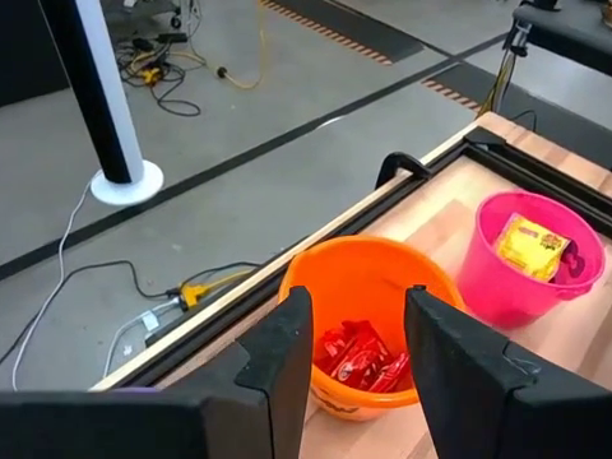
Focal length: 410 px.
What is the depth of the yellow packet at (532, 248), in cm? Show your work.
Real span ≈ 7.6 cm
Edges: (501, 233), (559, 262)
Span in the image = √((559 - 501)² + (262 - 233)²) = 65 px
Depth = focal length · real span / span in the image = 410 · 7.6 / 65 = 47.9 cm
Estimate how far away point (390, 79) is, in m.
2.710
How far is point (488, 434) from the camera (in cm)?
6.3
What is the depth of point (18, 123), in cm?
204.9
